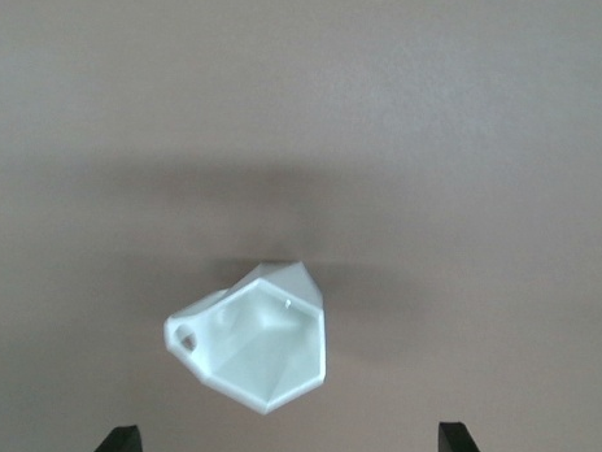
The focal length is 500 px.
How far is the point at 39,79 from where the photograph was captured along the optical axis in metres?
0.392

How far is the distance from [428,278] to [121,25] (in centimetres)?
29.7

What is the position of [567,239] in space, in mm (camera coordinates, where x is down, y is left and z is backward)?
(10, -202, -370)

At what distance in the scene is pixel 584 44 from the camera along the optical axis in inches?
13.61

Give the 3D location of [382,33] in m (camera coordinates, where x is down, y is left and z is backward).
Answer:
(-0.136, -0.058, -0.359)

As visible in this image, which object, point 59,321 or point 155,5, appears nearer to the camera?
point 155,5

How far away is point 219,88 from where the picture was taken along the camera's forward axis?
1.243ft

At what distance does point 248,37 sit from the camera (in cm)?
37.0

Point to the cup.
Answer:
(257, 342)

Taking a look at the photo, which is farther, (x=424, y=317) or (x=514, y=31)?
(x=424, y=317)

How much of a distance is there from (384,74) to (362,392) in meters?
0.252

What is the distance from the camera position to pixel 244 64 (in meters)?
0.374

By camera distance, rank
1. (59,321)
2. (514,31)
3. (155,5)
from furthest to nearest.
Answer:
(59,321) > (155,5) > (514,31)

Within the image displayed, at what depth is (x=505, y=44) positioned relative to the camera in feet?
1.154

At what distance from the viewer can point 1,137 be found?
0.403 meters

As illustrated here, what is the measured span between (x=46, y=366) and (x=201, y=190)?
0.690 feet

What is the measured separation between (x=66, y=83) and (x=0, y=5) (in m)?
0.071

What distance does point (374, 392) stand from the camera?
0.408m
